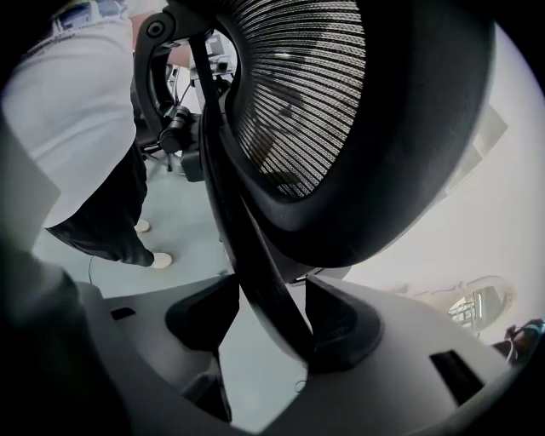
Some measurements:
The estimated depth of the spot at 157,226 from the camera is 33 in.
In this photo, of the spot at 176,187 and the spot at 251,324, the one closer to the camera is the spot at 251,324.
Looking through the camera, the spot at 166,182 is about 42 in away.
